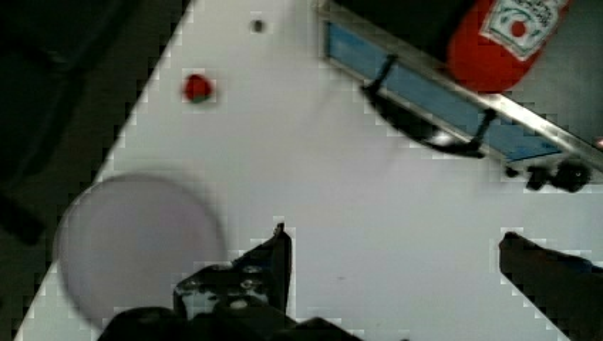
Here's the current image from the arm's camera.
camera-nearest of the point at (282, 253) and the point at (280, 317):
The point at (280, 317).
distance camera to the point at (526, 293):
6.0 in.
the point at (243, 326) z distance from camera:
3.6 in.
the point at (548, 272) camera distance:
5.5 in.
the point at (566, 277) distance to camera:
5.1 in.
true distance the point at (566, 277) to the point at (191, 253):
17.2 in.
the point at (191, 253) camera range:
19.9 in.
